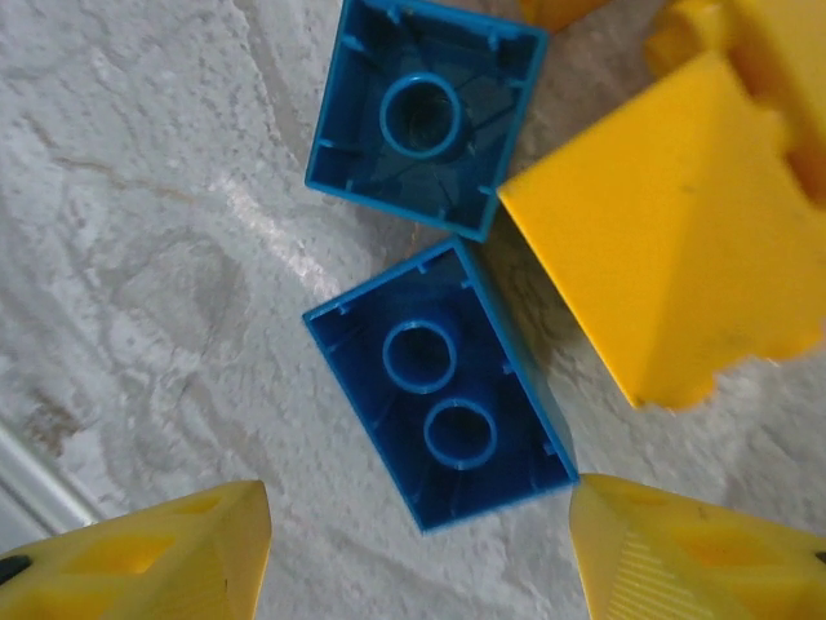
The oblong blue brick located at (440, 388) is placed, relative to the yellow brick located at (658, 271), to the left in this shot.
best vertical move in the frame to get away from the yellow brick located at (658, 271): down
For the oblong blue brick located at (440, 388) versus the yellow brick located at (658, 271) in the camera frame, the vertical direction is down.
